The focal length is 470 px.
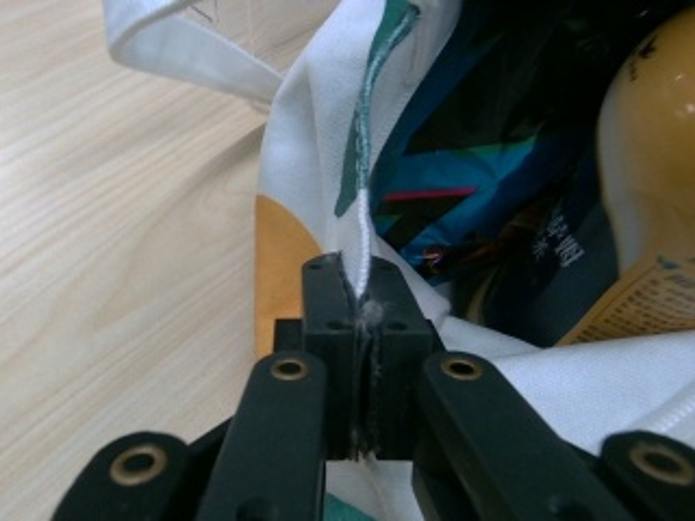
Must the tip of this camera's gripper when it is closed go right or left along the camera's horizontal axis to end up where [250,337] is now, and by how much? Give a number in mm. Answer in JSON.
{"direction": "left", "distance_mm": 40}

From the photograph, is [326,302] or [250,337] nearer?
[326,302]

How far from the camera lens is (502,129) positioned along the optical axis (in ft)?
0.444

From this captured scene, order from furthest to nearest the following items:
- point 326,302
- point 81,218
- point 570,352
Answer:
point 81,218 → point 570,352 → point 326,302

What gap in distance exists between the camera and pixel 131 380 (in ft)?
0.575

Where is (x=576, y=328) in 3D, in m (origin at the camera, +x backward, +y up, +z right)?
(-0.134, -0.019, 0.062)

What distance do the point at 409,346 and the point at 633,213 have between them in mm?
59

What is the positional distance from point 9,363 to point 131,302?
50 mm

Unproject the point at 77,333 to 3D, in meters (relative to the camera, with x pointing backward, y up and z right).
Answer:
(-0.183, -0.030, -0.110)

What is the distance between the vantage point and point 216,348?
0.614ft

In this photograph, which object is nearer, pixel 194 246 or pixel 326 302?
pixel 326 302

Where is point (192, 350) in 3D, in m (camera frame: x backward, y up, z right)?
(-0.185, -0.036, -0.063)

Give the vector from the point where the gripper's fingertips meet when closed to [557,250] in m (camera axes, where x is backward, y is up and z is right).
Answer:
(-0.017, 0.010, 0.056)

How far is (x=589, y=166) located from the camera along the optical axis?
11.2 centimetres

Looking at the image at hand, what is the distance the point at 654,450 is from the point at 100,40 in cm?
35.0

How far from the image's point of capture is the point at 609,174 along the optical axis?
0.341 feet

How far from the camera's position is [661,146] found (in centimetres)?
9.2

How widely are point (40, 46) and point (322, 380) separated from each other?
0.329 m

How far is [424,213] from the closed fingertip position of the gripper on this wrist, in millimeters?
53

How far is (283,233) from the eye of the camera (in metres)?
0.137

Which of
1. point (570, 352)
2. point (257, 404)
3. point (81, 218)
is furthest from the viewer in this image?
point (81, 218)

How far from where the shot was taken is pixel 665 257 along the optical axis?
0.332 feet

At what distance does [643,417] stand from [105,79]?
1.000 ft

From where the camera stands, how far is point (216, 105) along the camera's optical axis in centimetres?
26.8

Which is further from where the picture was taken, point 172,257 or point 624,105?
point 172,257

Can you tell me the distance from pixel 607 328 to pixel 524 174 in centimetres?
4.7

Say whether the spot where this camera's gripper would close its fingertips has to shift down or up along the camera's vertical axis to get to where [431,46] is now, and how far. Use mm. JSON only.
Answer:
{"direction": "up", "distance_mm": 53}
